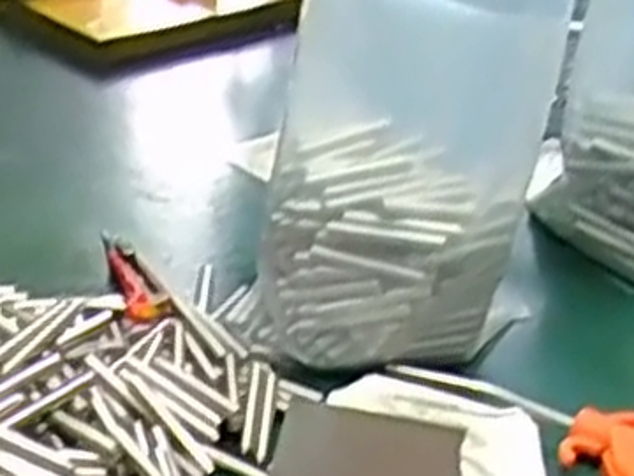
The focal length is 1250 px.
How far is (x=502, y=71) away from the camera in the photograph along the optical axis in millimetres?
616

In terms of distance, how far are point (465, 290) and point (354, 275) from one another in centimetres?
5.6

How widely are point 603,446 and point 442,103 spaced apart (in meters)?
0.20

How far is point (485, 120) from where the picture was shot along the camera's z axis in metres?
0.64

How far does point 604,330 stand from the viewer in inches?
31.14

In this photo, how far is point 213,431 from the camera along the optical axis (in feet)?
1.89

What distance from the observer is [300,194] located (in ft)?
2.06

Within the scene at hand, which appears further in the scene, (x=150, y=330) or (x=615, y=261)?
(x=615, y=261)

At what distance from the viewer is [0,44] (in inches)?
45.76

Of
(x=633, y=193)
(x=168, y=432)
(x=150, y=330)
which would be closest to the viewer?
(x=168, y=432)

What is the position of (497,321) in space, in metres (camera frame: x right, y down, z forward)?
(0.107, 0.049, 0.736)

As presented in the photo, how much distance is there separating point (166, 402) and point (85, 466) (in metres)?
0.06

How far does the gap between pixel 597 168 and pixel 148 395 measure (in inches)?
12.48

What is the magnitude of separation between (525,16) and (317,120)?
12.8cm

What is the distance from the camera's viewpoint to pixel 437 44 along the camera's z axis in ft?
2.11

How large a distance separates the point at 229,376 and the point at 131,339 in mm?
54

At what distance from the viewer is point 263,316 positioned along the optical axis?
2.162ft

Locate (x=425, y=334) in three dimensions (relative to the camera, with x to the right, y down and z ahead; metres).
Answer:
(0.055, 0.049, 0.631)

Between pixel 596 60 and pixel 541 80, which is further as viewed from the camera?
pixel 596 60

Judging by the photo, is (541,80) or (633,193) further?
(633,193)

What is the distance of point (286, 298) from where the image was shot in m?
0.64

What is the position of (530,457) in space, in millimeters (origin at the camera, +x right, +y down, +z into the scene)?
(101, 103, 584)

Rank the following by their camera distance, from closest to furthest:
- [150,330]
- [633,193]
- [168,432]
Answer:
[168,432]
[150,330]
[633,193]
